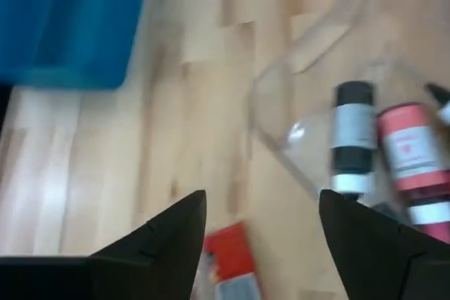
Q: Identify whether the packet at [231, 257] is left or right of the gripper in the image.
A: Left, as far as I can tell.
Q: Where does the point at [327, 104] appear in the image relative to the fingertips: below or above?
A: In the image, the point at [327, 104] is above the fingertips.
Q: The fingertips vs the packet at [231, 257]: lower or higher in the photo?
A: The fingertips are higher in the photo.
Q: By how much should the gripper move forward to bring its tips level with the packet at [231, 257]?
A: About 4.0 in, forward only.
